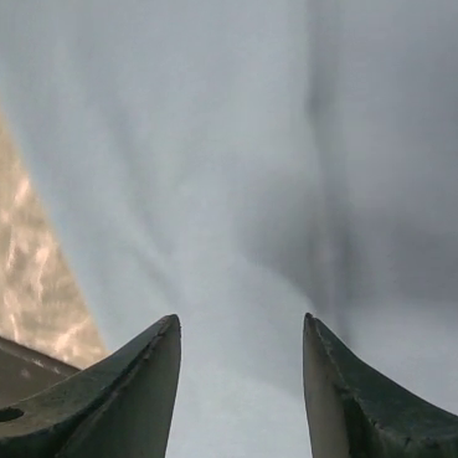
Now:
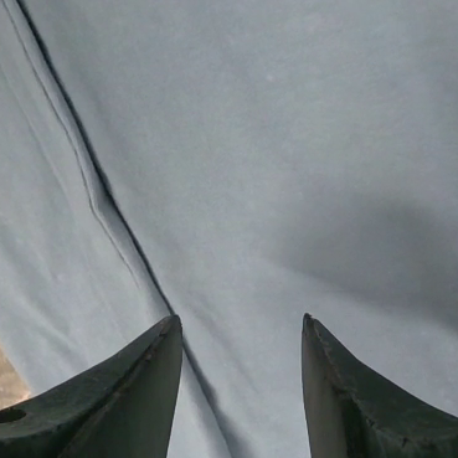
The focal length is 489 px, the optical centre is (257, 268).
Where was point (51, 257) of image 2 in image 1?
[182, 162]
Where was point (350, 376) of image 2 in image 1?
on the gripper
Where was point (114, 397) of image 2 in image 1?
on the gripper
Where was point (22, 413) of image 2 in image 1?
on the gripper
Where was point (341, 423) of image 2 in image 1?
on the gripper
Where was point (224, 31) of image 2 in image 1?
out of view
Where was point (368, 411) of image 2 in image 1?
on the gripper
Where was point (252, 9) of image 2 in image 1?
out of view
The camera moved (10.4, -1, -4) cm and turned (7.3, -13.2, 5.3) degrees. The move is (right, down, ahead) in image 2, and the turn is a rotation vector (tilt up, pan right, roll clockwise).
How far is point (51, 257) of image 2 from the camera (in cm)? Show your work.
Match in image 1: (182, 162)
Lens distortion: small
Without the rotation = (182, 162) rotated by (-7.3, 13.2, -5.3) degrees = (289, 229)
Parallax in x = 289 - 51 = 238 px
Pixels from centre = 289 - 257 = 32 px
Depth = (focal length · move right - pixels from centre · move ahead) / parallax = (489 · 10.4 - 32 · (-4)) / 238 = (5085.6 - (-128)) / 238 = 5213.6 / 238 = 21.9 cm
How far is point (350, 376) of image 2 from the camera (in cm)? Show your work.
Match in image 1: it moves with the camera, so can't triangulate
Depth by eye ≈ 9.6 cm
